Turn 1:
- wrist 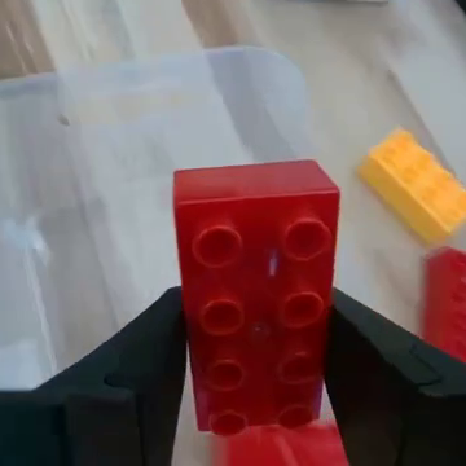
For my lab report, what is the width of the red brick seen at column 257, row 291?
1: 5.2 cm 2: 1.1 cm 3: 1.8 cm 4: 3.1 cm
4

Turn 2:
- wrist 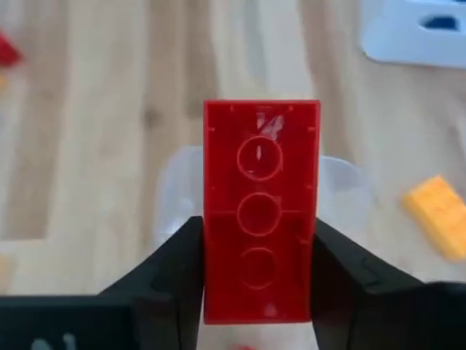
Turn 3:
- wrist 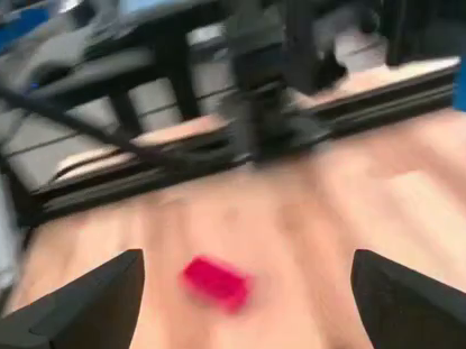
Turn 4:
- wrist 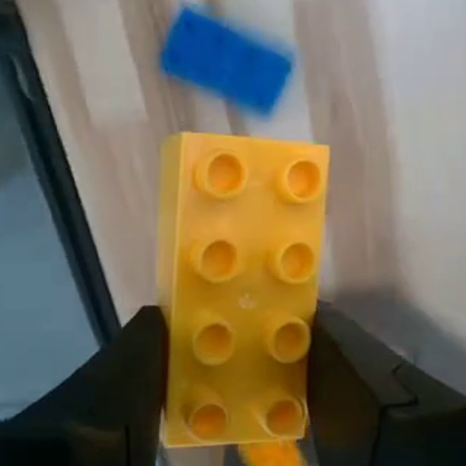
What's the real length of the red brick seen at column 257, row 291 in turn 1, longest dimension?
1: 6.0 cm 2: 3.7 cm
1

